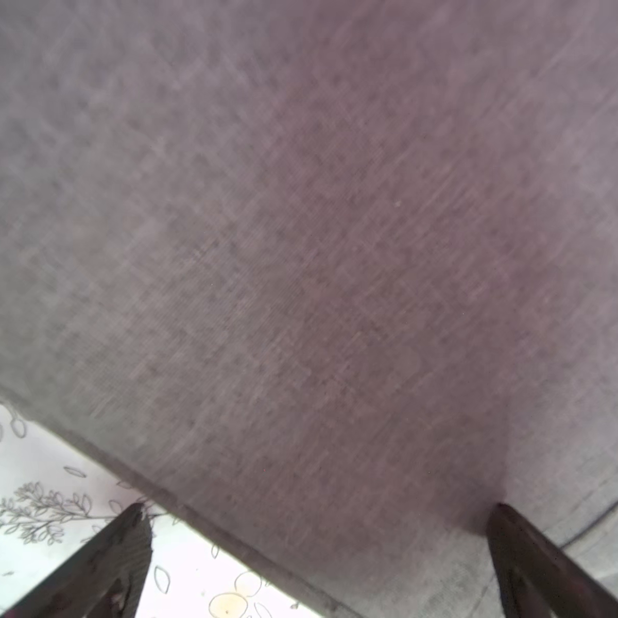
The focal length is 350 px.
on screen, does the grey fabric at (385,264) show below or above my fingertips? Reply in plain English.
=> In the picture, the grey fabric at (385,264) is above the fingertips.
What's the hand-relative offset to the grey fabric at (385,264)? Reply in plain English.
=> 1.2 cm to the right, 6.3 cm up and 0.9 cm forward to reach the grey fabric at (385,264).
